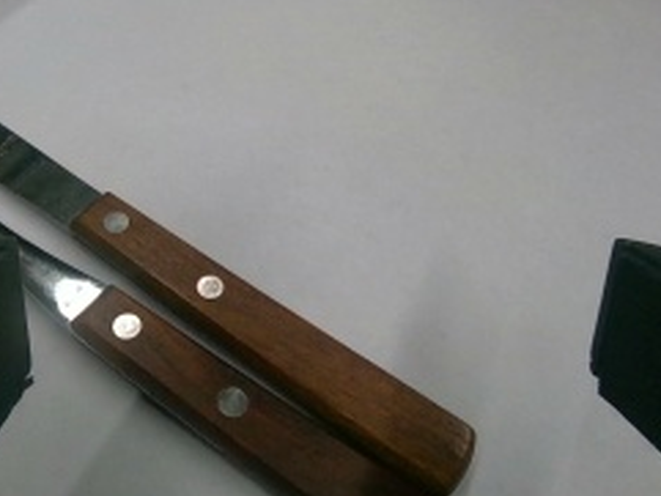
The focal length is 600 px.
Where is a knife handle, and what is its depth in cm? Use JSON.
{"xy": [377, 412], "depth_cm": 11.5}
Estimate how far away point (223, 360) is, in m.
0.119
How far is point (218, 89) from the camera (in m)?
0.181
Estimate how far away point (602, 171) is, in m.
0.177
